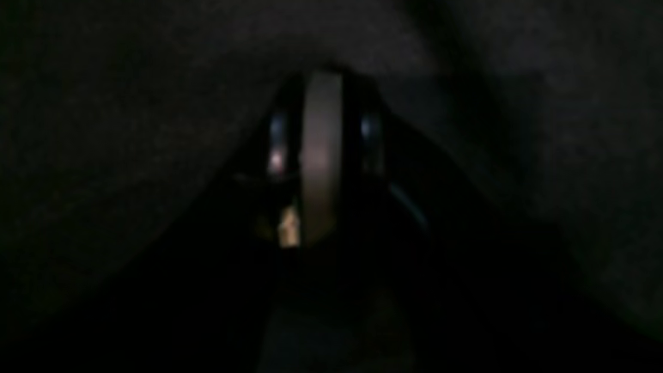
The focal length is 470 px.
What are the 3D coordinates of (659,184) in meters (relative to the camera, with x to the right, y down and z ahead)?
(0.075, -0.001, 0.107)

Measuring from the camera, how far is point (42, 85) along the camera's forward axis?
112 millimetres

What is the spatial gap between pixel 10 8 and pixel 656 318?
173mm

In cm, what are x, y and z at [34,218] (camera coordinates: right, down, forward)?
(-7.8, 0.8, 12.6)

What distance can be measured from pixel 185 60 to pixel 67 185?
46mm

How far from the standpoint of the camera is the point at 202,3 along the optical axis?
10.2 centimetres

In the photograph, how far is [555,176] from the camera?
4.27 inches

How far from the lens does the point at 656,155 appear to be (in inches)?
4.12

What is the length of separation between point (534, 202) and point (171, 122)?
88 millimetres

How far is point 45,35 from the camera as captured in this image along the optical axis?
107 mm

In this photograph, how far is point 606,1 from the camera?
0.308 ft

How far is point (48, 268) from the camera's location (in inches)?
5.15

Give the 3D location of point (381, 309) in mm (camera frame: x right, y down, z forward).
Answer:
(13, 31, 121)

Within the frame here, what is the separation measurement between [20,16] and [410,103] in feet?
0.302

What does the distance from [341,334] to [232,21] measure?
0.083 m

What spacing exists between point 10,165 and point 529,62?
0.128m

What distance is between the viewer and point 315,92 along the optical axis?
92 millimetres

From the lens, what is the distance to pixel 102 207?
4.83 inches
